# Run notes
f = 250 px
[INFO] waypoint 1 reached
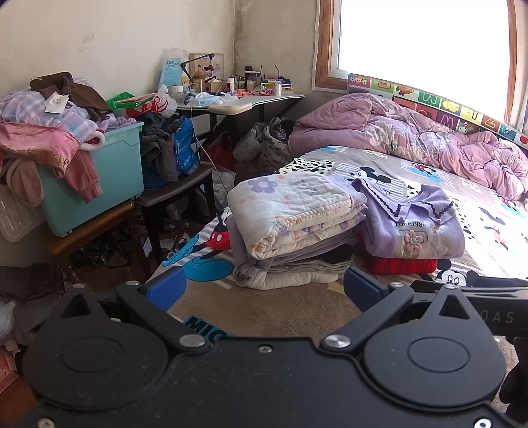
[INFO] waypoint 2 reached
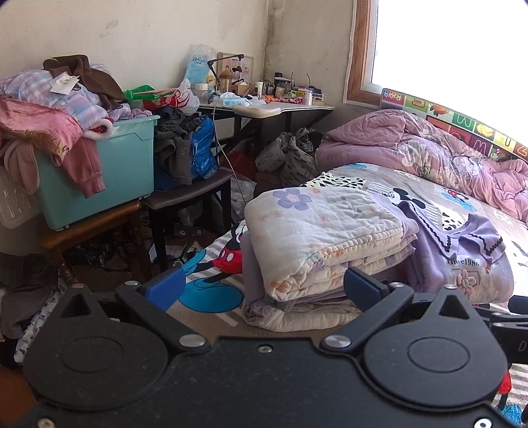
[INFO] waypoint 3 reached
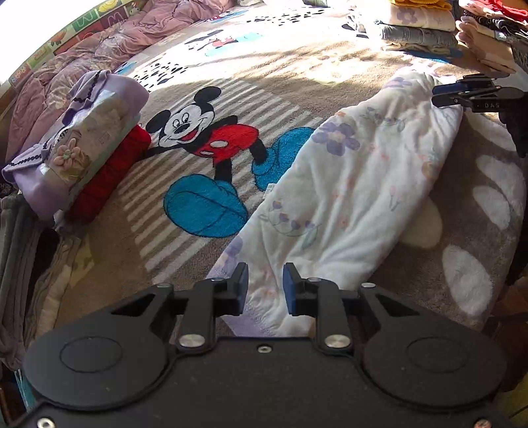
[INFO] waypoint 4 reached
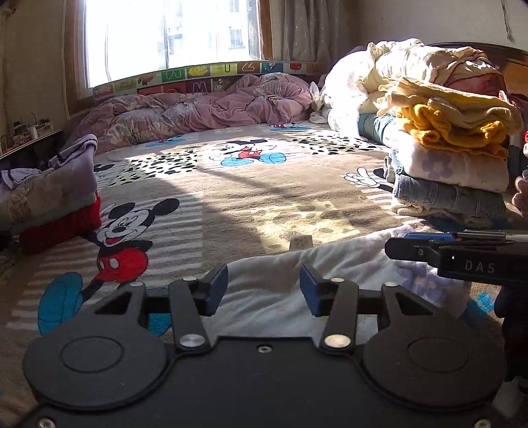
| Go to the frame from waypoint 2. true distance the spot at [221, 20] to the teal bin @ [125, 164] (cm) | 126 |
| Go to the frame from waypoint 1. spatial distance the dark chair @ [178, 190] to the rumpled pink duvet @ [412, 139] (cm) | 131 |
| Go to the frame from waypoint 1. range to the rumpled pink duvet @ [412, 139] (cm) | 123 |
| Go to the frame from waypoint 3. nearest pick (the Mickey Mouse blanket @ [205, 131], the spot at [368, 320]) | spot at [368, 320] |
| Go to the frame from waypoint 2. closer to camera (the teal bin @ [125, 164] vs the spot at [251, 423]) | spot at [251, 423] |
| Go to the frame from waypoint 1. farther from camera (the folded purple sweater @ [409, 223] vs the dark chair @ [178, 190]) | dark chair |
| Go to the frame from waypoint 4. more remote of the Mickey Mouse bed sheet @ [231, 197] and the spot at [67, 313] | Mickey Mouse bed sheet @ [231, 197] |
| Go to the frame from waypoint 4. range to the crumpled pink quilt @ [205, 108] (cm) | 132 |
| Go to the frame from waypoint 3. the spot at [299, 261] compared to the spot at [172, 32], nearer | spot at [299, 261] |
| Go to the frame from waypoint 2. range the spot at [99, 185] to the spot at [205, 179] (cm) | 51 |
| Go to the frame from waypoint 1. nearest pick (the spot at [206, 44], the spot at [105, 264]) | spot at [105, 264] |
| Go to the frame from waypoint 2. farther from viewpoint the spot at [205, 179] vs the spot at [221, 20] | spot at [221, 20] |
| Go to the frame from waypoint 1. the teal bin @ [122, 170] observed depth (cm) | 81 |
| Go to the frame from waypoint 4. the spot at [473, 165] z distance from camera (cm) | 28 |
